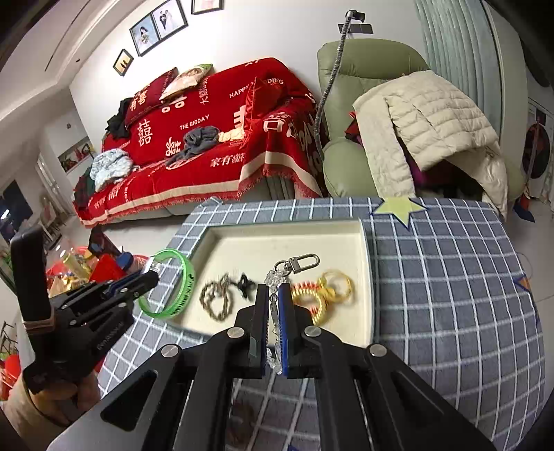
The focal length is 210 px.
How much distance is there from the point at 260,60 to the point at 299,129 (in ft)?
2.696

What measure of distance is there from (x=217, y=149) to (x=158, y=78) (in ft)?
3.902

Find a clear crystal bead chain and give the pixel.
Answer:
(275,278)

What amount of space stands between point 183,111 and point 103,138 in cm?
144.2

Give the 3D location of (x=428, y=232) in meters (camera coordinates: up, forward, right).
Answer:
(0.008, 0.301, 0.277)

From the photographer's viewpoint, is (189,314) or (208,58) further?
(208,58)

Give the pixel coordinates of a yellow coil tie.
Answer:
(332,288)

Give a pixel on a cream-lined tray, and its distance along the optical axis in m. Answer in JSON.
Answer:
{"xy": [284, 226], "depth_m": 0.371}

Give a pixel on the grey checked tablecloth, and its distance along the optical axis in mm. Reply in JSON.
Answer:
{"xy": [450, 278], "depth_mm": 231}

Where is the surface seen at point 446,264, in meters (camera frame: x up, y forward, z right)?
(-0.043, 0.248, 0.275)

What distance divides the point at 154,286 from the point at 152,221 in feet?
6.004

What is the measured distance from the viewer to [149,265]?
21.6 cm

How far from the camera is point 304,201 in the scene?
44.7 cm

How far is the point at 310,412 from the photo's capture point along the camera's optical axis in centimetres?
17.3

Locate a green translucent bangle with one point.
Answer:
[187,288]

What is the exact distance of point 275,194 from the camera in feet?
3.607

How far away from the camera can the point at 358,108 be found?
66.4 cm

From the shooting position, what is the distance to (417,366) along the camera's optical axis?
0.558 feet

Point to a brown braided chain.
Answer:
(216, 302)

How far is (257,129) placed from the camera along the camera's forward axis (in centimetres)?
84.6

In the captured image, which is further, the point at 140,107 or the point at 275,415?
the point at 140,107

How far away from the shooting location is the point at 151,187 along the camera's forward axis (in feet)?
4.212

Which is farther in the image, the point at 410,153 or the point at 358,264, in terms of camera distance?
the point at 410,153
